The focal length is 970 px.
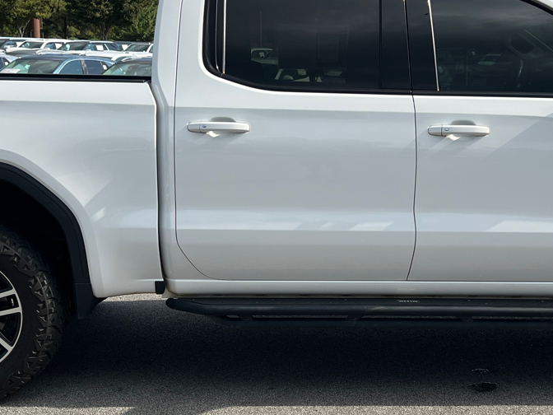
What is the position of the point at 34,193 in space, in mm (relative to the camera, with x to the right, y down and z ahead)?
(-1093, -61, 4464)

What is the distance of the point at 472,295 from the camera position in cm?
453

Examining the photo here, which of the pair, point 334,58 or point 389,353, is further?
point 389,353

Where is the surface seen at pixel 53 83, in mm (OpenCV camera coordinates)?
(-1012, -565, 4504)

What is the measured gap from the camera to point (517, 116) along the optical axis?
4324mm

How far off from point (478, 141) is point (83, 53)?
19413 millimetres

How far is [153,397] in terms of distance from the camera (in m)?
4.79

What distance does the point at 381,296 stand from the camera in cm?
456

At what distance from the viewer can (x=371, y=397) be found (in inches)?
187

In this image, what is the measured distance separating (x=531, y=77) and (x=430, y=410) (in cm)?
162

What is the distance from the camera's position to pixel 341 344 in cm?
568

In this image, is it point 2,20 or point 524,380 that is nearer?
point 524,380

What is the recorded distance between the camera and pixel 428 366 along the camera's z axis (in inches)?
206

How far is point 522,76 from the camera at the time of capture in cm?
446

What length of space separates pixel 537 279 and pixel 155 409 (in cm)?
190

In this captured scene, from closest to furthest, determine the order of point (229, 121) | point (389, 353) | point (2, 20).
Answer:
1. point (229, 121)
2. point (389, 353)
3. point (2, 20)

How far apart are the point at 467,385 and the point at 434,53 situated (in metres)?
1.69

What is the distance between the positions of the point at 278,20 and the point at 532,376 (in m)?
2.26

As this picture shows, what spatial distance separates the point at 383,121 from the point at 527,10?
2.92 ft

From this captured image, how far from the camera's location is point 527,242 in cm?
440

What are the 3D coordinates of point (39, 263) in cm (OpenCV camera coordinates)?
(-110, 26, 461)

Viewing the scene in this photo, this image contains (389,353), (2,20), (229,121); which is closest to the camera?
(229,121)

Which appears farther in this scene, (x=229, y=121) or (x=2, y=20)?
(x=2, y=20)
